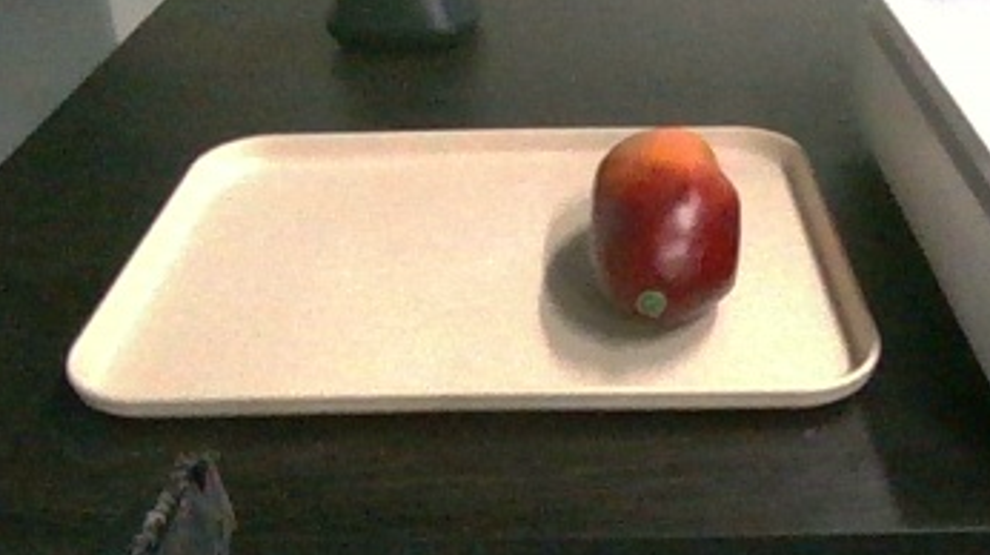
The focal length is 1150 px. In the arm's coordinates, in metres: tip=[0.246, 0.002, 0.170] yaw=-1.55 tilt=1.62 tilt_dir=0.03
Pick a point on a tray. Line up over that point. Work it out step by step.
Tray: at (367, 281)
Spot straight below the gripper: below the image
Error right in the image ≈ -0.106 m
Error up in the image ≈ 0.346 m
Image right, in the arm's axes = (cos(yaw), sin(yaw)) = (cos(-1.55), sin(-1.55)) = (0.021, -1.000)
Image up, in the arm's axes = (-sin(yaw), cos(yaw)) = (1.000, 0.021)
Move = error right · image right + error up · image up = -0.106 · (0.021, -1.000) + 0.346 · (1.000, 0.021) = (0.344, 0.113) m
Goal = tip + move = (0.246, 0.002) + (0.344, 0.113) = (0.590, 0.115) m
Length of the move = √(0.344² + 0.113²) = 0.362 m
Lined up before moving (within 0.02 m)? 0.362 ≥ 0.02, so no
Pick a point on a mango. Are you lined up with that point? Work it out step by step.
Mango: at (665, 227)
Spot straight below the gripper: below the image
Error right in the image ≈ 0.017 m
Error up in the image ≈ 0.303 m
Image right, in the arm's axes = (cos(yaw), sin(yaw)) = (cos(-1.55), sin(-1.55)) = (0.021, -1.000)
Image up, in the arm's axes = (-sin(yaw), cos(yaw)) = (1.000, 0.021)
Move = error right · image right + error up · image up = 0.017 · (0.021, -1.000) + 0.303 · (1.000, 0.021) = (0.303, -0.011) m
Goal = tip + move = (0.246, 0.002) + (0.303, -0.011) = (0.549, -0.009) m
Length of the move = √(0.303² + (-0.011)²) = 0.303 m
Lined up (within 0.02 m)? 0.303 ≥ 0.02, so no
